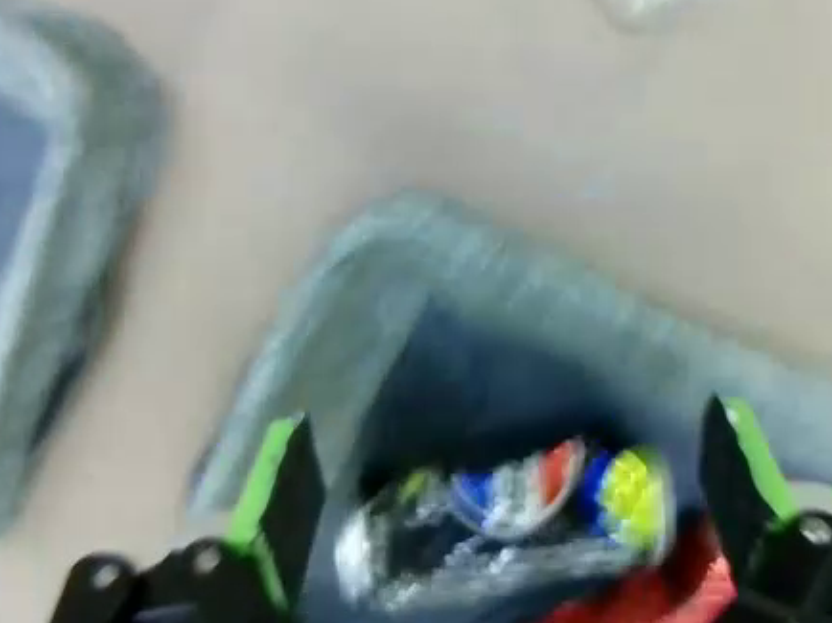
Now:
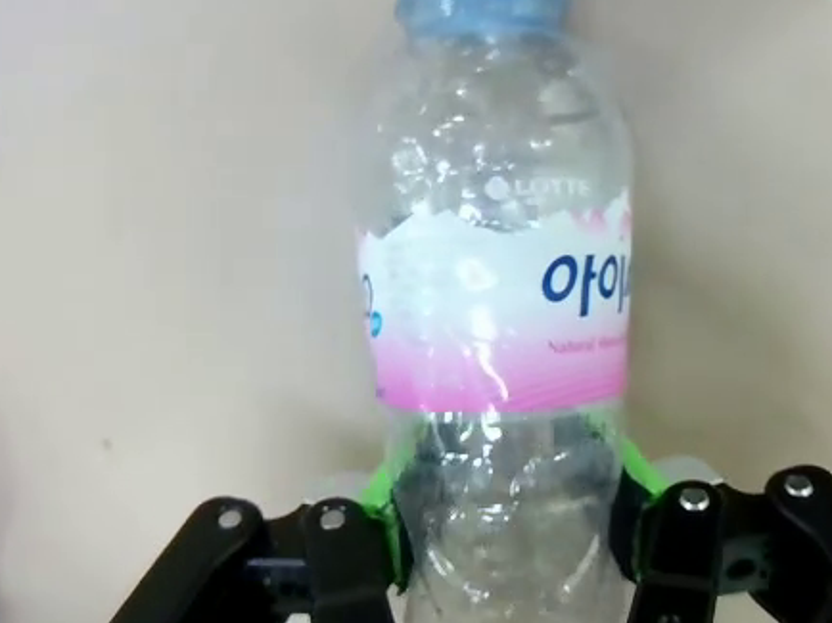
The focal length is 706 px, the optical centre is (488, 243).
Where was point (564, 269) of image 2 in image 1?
out of view
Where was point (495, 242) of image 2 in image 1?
out of view
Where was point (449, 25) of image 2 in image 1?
out of view
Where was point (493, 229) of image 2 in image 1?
out of view
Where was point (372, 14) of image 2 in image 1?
out of view
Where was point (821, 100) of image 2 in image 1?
out of view
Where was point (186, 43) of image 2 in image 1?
out of view
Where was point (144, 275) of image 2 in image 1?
out of view
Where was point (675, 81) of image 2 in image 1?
out of view
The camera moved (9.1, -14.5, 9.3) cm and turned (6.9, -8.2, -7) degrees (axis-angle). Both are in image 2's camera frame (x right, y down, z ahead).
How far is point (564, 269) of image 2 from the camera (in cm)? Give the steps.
Same point in image 1: out of view, so can't triangulate
Depth ≈ 11.0 cm
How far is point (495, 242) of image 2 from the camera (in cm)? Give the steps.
Same point in image 1: out of view, so can't triangulate
Depth ≈ 10.8 cm
